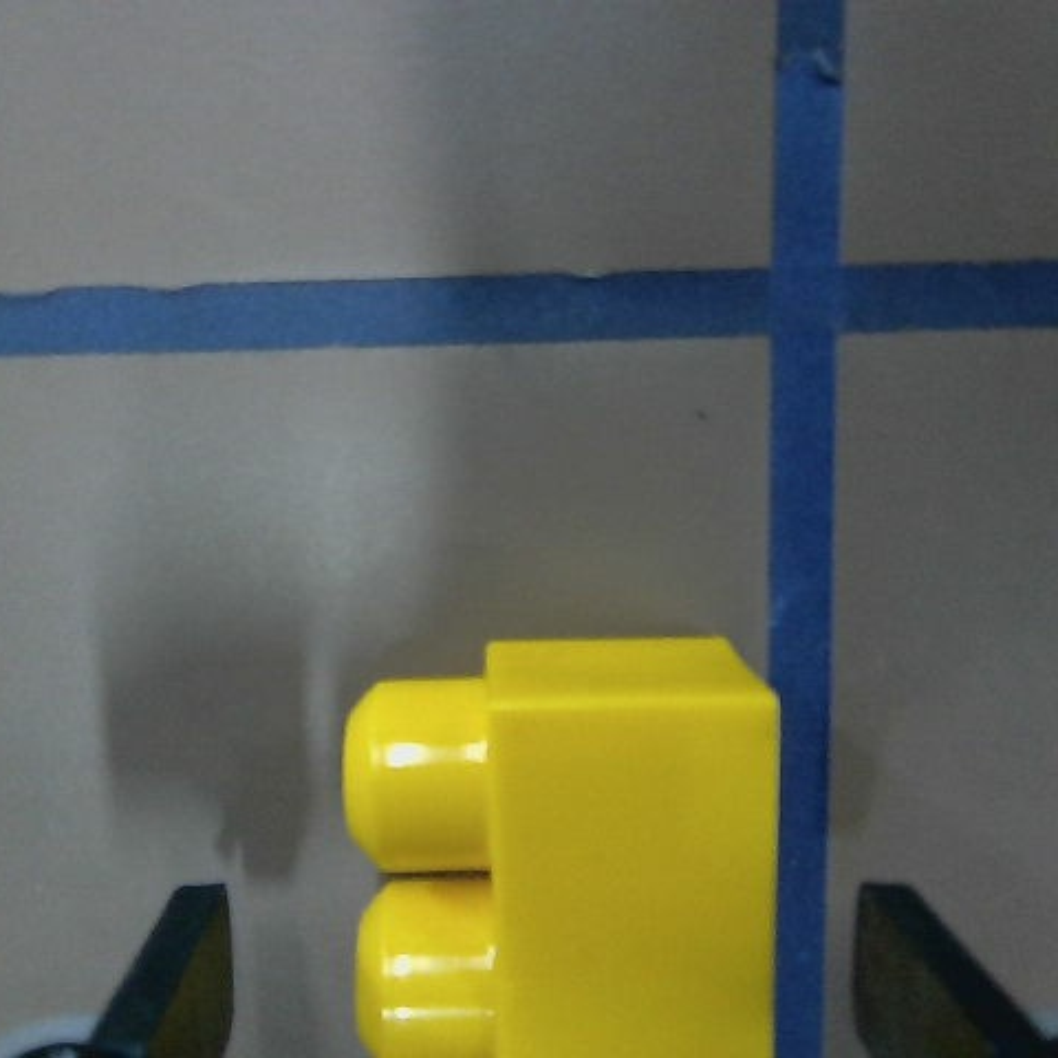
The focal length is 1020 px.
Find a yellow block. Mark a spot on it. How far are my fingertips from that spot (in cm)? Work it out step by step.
Where the fingertips would meet: at (550, 899), depth ≈ 16.0 cm
Yellow block: at (600, 772), depth ≈ 13.5 cm
Forward = object depth − fingertip depth = 13.5 − 16.0 = -2.5 cm
Right of the fingertips ≈ 0.5 cm
Down from the fingertips ≈ -2.6 cm
Distance = √(forward² + right² + down²) = √((-2.5)² + 0.5² + (-2.6)²) = 3.6 cm
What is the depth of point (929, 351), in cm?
15.7
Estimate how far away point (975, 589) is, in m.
0.162
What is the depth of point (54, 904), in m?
0.169
